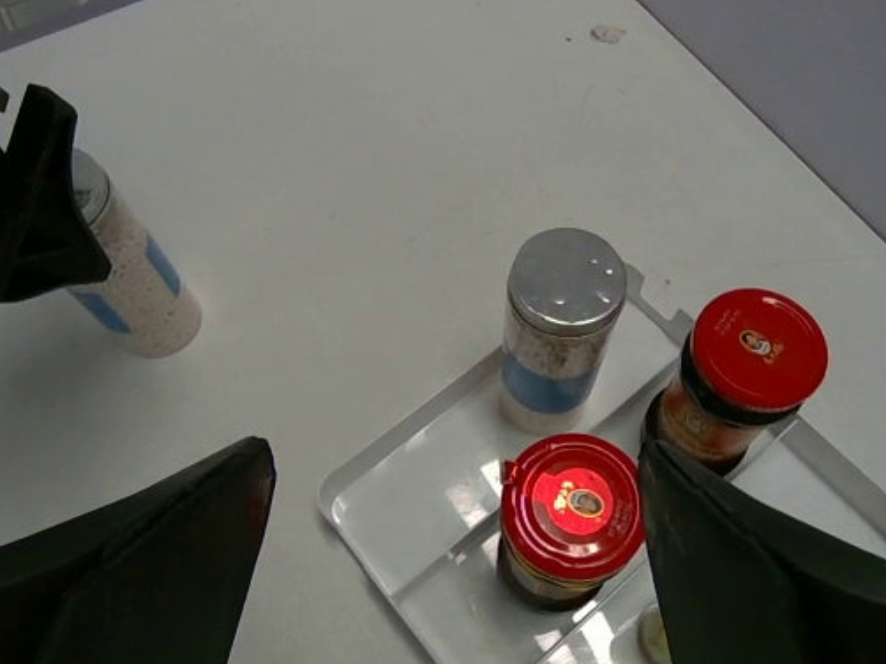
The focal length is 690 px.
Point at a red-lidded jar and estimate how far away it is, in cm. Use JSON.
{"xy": [572, 523], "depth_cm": 30.0}
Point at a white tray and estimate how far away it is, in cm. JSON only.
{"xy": [410, 505], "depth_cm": 44.2}
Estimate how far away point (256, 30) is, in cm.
62.7
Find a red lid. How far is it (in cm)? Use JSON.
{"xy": [759, 350], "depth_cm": 33.8}
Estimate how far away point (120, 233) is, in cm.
39.4
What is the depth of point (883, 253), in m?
0.526
